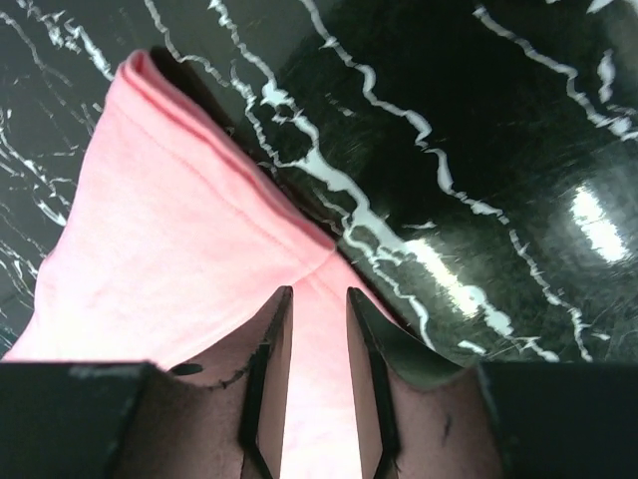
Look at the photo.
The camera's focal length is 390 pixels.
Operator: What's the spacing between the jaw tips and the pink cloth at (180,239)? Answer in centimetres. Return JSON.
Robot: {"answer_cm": 9.3}
